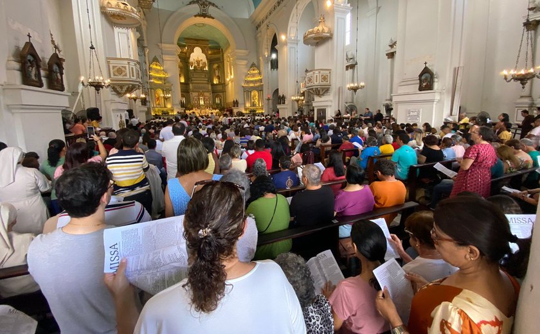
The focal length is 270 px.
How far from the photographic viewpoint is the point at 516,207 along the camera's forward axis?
5.30 feet

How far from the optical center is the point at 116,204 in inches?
65.8

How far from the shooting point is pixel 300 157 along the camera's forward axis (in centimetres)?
483

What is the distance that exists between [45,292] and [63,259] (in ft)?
0.58

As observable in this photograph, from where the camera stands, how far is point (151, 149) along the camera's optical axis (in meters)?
4.56

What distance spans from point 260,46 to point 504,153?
22.0 meters

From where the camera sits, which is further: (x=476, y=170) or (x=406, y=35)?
(x=406, y=35)

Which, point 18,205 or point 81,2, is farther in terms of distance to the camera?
point 81,2

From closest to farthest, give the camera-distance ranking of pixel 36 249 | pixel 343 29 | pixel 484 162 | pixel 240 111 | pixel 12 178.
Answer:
1. pixel 36 249
2. pixel 12 178
3. pixel 484 162
4. pixel 343 29
5. pixel 240 111

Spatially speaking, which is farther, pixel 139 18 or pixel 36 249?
pixel 139 18

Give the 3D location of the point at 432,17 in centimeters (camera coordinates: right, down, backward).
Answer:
(509, -471, -842)

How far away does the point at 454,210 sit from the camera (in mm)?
1013

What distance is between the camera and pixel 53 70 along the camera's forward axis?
4.45 meters

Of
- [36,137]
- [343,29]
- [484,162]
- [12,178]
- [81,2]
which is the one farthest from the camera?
[343,29]

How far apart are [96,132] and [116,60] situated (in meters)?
3.46

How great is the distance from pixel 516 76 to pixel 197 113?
2348cm

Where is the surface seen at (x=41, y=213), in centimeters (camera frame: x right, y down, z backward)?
(-216, 44, -253)

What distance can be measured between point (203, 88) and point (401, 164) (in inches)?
1071

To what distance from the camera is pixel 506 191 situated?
2818 millimetres

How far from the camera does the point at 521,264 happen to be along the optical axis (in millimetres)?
1162

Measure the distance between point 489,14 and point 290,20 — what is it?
10.5m

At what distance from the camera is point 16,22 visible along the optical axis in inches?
148

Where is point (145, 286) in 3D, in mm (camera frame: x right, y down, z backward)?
(-538, 515, -1160)
